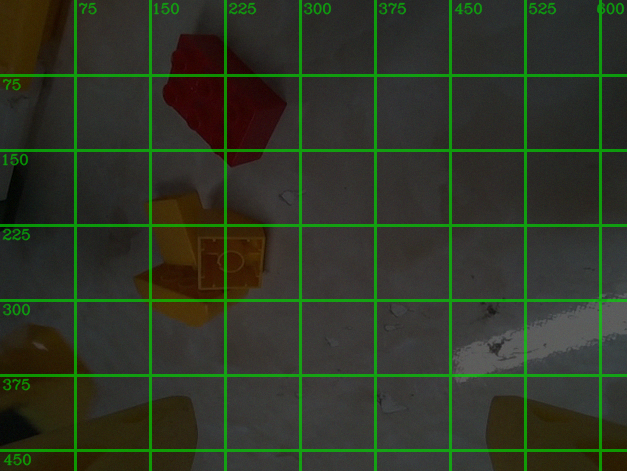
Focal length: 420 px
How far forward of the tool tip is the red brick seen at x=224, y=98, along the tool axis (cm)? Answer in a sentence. The axial distance from the jaws to the red brick seen at x=224, y=98 is 11 centimetres.
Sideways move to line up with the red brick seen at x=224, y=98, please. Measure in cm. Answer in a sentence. The sideways correction needed to align the end effector with the red brick seen at x=224, y=98 is 5 centimetres to the left.
